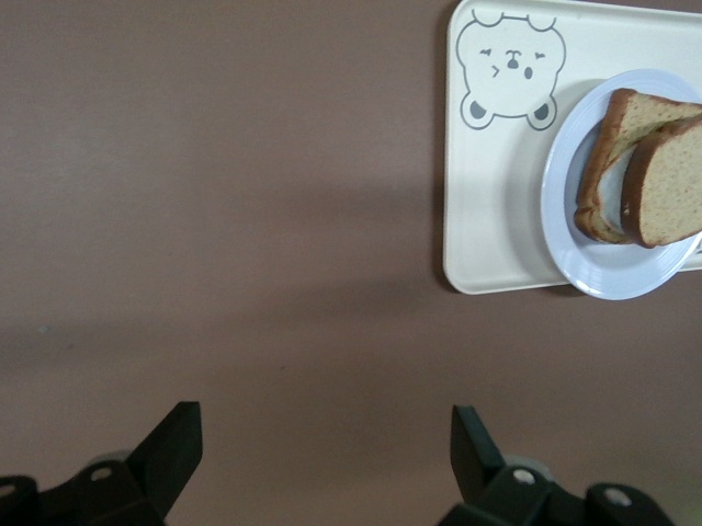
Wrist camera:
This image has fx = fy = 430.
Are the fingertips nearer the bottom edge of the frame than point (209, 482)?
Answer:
no
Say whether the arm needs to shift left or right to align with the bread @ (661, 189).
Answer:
right
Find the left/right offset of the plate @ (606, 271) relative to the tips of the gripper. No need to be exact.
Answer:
27cm to the right
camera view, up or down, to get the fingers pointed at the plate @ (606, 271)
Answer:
up
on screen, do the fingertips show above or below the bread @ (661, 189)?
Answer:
below
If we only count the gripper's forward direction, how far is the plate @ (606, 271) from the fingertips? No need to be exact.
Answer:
28cm
